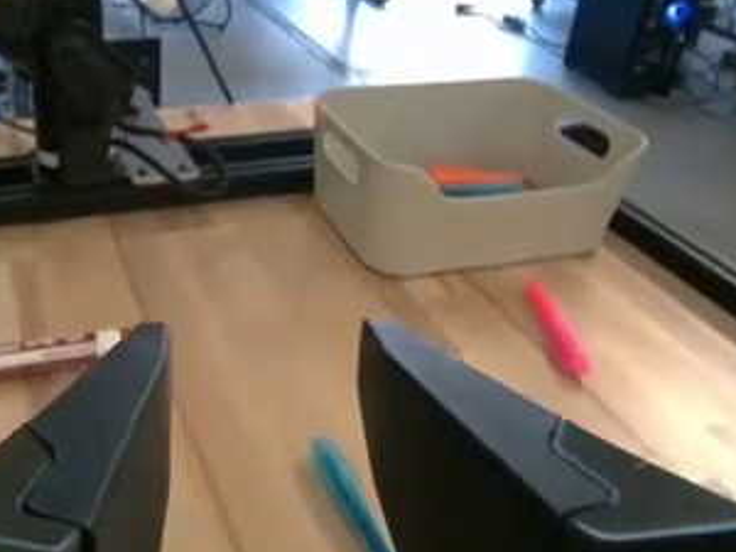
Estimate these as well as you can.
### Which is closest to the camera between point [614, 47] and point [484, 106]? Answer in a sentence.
Point [614, 47] and point [484, 106] differ in depth, and the closer of them is point [484, 106].

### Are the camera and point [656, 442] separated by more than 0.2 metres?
yes

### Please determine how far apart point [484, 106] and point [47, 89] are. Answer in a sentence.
As the crow flies, point [484, 106] to point [47, 89] is 0.33 metres.

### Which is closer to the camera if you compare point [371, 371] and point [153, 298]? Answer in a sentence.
Comparing point [371, 371] with point [153, 298], the nearer to the camera is point [371, 371].

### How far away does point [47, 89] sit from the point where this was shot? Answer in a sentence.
The camera is separated from point [47, 89] by 0.49 metres.

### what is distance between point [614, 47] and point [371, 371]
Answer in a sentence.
From point [614, 47] to point [371, 371] it is 3.58 metres.

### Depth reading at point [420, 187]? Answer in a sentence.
Judging by eye, point [420, 187] is 0.49 metres from the camera.

